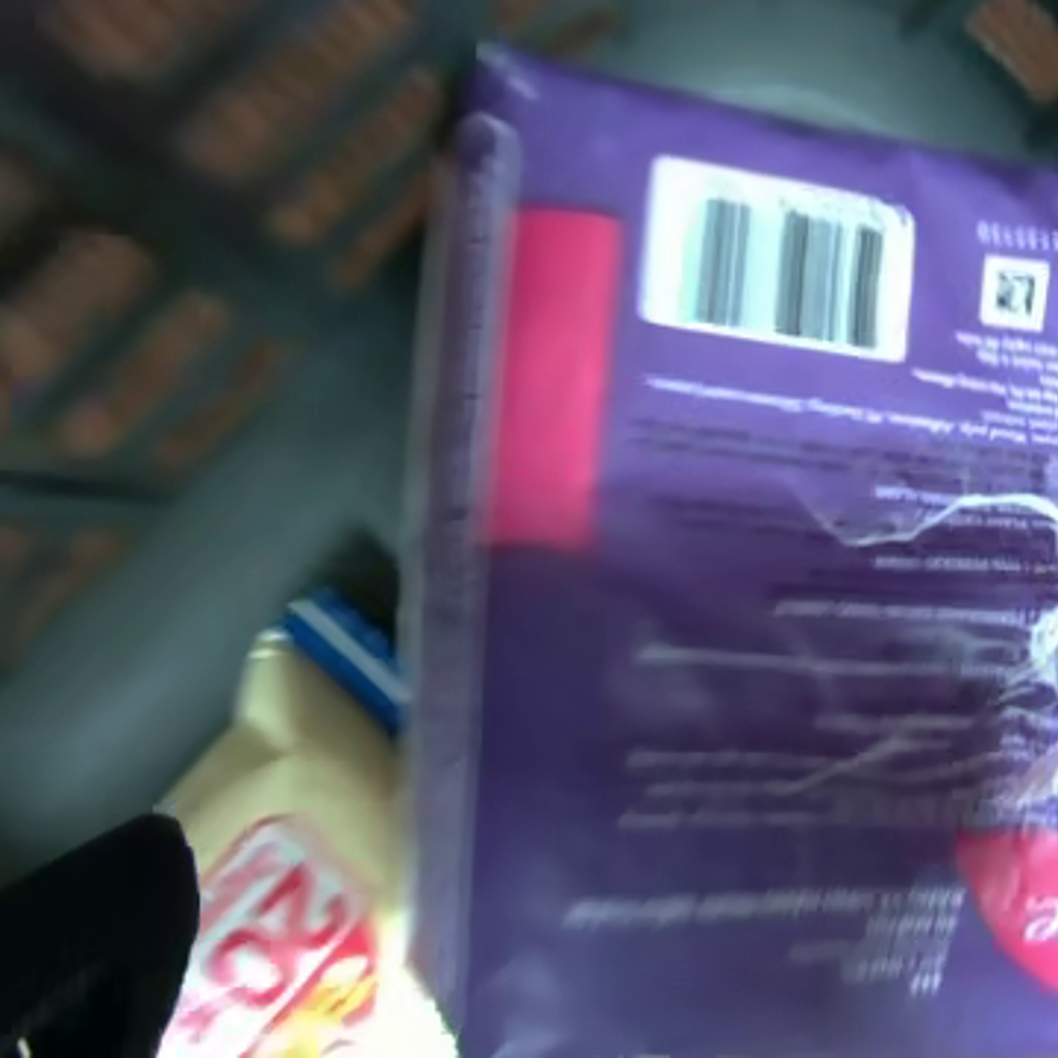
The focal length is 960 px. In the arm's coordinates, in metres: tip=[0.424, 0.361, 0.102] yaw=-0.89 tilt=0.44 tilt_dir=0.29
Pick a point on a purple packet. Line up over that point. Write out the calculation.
Purple packet: pixel (889, 415)
Where the gripper would land: (647, 829)
Gap right in the picture ~ 0.027 m
Gap up in the picture ~ 0.046 m
Picture right, in the arm's axes = (cos(yaw), sin(yaw)) = (cos(-0.89), sin(-0.89)) = (0.629, -0.777)
Picture up, in the arm's axes = (-sin(yaw), cos(yaw)) = (0.777, 0.629)
Move = gap right * picture right + gap up * picture up = 0.027 * (0.629, -0.777) + 0.046 * (0.777, 0.629) = (0.053, 0.008) m
Target = tip + move = (0.424, 0.361) + (0.053, 0.008) = (0.477, 0.369) m
Distance to move = sqrt(0.053**2 + 0.008**2) = 0.054 m
Lined up before the move (within 0.02 m)? 0.054 >= 0.02, so no
